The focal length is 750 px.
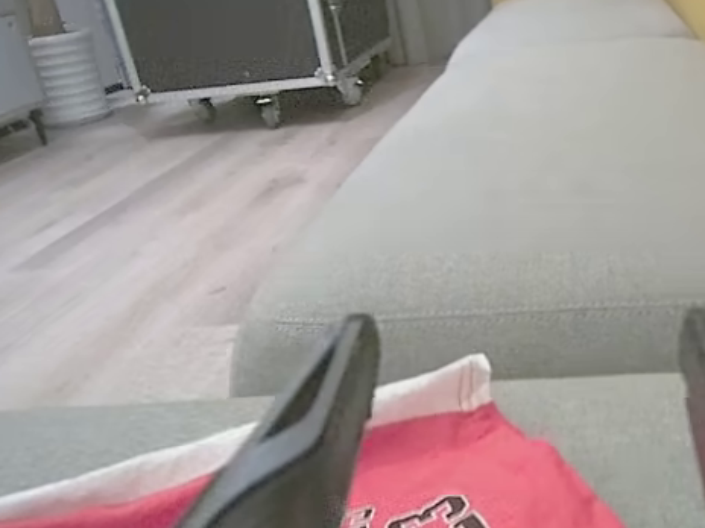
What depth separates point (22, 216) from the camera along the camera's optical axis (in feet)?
7.43

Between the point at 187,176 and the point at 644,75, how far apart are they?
5.128ft

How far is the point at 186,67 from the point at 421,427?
2571 mm

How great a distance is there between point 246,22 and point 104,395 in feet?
5.50

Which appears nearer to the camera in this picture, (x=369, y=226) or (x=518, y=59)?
(x=369, y=226)

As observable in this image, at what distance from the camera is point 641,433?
32.8cm

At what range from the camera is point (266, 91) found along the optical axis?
269.6 cm

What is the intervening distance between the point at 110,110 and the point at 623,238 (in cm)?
323.0

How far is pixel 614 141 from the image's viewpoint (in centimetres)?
78.6

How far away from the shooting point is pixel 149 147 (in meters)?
2.76

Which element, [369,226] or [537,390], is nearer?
[537,390]

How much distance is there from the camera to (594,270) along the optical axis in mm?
555

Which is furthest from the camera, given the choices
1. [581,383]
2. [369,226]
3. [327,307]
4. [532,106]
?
[532,106]

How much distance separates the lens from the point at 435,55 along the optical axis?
11.723 ft

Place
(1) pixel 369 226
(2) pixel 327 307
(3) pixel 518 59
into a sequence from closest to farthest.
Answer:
1. (2) pixel 327 307
2. (1) pixel 369 226
3. (3) pixel 518 59

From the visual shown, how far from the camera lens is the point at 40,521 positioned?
0.30m

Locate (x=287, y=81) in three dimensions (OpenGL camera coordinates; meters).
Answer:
(-0.207, 0.618, -2.658)

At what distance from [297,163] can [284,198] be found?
30.6cm

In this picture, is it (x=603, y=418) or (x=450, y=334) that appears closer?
(x=603, y=418)

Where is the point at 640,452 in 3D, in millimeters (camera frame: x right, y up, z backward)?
(125, -84, -312)

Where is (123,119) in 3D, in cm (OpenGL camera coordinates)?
(-89.4, 58.2, -329.4)

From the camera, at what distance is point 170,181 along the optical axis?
2345 millimetres

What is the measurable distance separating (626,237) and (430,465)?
33.6cm
